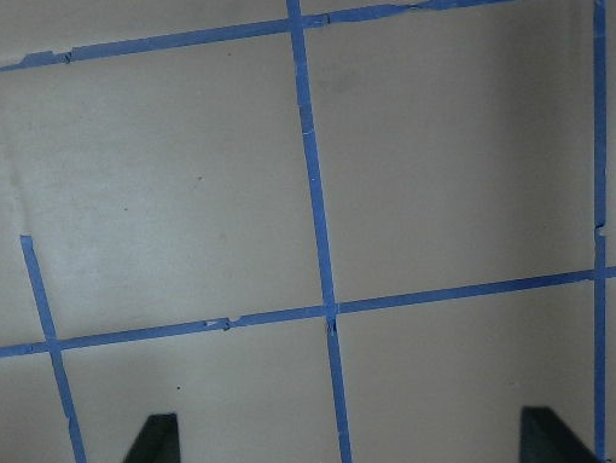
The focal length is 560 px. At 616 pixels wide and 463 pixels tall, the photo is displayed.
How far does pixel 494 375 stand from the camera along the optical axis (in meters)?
0.517

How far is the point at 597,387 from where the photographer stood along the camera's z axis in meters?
0.523

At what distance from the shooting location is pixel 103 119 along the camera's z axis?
1.471 ft

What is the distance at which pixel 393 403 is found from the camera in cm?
52.1

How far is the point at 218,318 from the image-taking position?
0.495 meters

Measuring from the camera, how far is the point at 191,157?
458mm

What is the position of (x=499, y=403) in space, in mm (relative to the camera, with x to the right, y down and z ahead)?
(177, 159, 524)

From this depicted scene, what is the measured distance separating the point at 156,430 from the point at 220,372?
384mm

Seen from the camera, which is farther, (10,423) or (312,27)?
(10,423)

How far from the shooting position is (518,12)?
43.7 centimetres

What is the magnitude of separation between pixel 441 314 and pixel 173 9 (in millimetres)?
338

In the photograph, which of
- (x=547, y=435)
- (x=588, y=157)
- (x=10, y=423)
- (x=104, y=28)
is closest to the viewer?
(x=547, y=435)

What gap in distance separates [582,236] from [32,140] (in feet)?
1.534

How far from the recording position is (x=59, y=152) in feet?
1.490

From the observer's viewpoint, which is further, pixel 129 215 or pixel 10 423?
pixel 10 423

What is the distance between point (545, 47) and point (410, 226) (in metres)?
0.178

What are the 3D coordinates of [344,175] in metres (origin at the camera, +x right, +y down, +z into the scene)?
(0.031, -0.046, 0.466)

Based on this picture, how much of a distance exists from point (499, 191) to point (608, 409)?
0.787 feet

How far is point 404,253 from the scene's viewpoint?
1.590 feet

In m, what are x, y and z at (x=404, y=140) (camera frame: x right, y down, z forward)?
(0.079, -0.074, 0.460)

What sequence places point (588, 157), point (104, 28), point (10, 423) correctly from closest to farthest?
point (104, 28) → point (588, 157) → point (10, 423)

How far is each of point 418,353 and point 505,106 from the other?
0.226m

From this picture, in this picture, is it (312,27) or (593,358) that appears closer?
(312,27)
